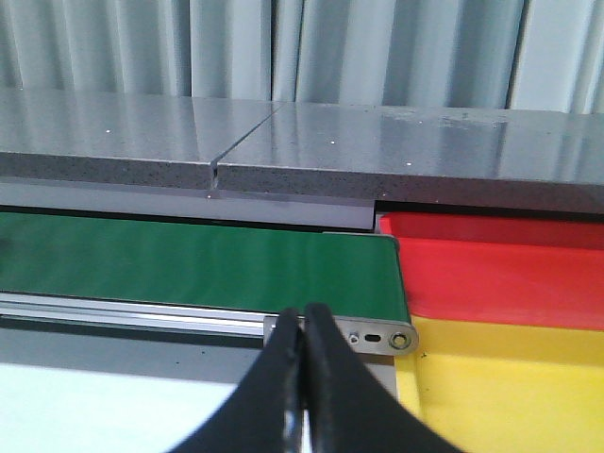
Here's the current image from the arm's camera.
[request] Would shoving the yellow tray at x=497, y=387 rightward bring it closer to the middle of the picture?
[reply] No.
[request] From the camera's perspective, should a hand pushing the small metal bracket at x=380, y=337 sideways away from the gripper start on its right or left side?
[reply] Left.
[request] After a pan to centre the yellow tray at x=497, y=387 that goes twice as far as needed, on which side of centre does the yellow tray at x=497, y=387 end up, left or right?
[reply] Left.
